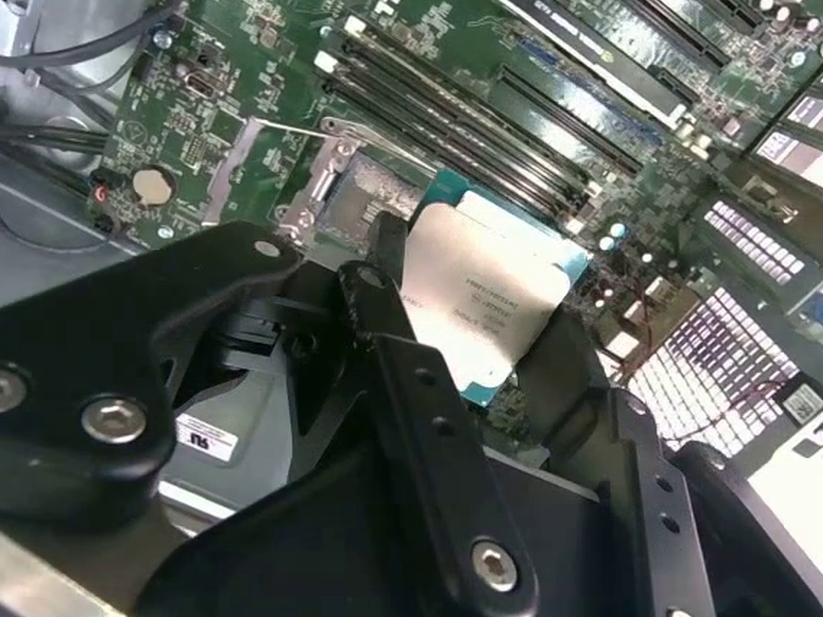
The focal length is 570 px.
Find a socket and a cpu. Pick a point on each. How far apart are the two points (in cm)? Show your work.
Socket: at (362, 192), depth ≈ 31.0 cm
Cpu: at (488, 298), depth ≈ 14.4 cm
Difference across the image ≈ 8.2 cm
Depth difference = 31.0 - 14.4 = 16.6 cm
Distance = √(difference across the image² + depth difference²) = √(8.2² + 16.6²) = 18.5 cm
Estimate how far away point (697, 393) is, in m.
0.273
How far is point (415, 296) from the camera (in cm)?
14.4
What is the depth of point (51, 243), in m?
0.295
